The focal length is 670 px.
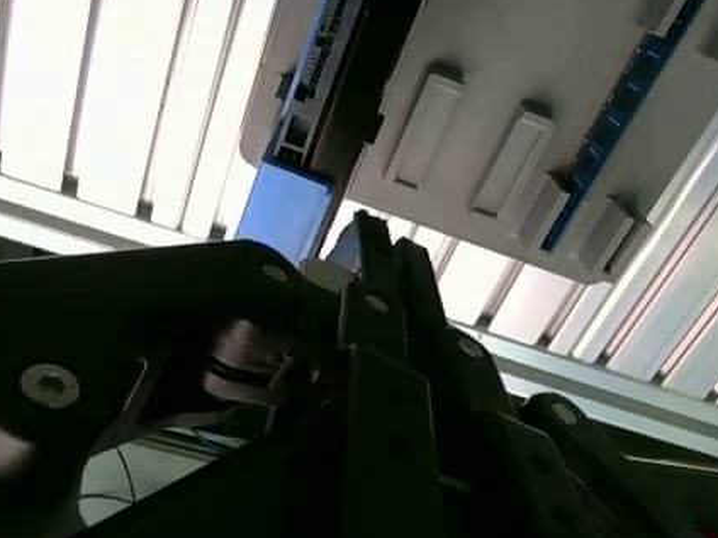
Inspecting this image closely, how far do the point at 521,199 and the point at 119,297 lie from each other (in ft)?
0.917

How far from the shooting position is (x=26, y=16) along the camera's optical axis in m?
0.308

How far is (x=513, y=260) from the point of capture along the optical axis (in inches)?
14.36

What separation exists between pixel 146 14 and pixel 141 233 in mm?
112

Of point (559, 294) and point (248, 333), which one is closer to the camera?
point (248, 333)

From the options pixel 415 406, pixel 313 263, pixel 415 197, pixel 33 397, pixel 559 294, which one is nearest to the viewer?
pixel 33 397

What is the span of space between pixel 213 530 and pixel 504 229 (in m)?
0.301

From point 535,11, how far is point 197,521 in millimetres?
290

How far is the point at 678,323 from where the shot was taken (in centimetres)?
39.1

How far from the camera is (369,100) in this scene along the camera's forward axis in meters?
0.175

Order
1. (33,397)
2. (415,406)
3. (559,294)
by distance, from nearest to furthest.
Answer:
(33,397)
(415,406)
(559,294)

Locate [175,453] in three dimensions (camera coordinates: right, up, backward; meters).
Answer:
(-0.378, -0.382, -1.349)

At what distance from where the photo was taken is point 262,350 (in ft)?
0.352

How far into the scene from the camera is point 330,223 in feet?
0.621

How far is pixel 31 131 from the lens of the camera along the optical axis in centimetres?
33.3

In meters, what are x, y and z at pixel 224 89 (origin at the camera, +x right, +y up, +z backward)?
(-0.065, 0.086, -0.325)

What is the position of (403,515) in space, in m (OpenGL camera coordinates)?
(0.005, -0.027, -0.072)

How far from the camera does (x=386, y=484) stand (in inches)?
2.97

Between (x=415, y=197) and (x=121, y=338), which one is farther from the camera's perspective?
(x=415, y=197)

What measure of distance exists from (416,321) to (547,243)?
0.716 ft

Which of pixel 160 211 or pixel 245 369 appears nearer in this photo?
pixel 245 369

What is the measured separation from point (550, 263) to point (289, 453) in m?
0.303

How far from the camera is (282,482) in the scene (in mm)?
78
